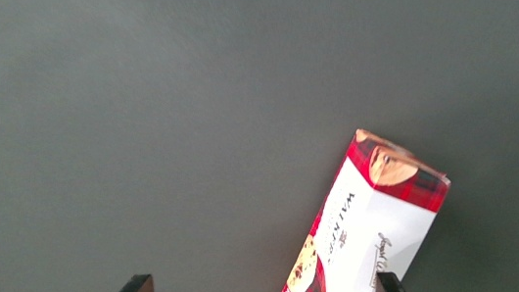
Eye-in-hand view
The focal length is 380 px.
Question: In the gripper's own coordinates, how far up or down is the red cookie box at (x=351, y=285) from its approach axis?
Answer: down: 0.030 meters

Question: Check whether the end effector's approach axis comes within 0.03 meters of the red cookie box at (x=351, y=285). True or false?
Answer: false

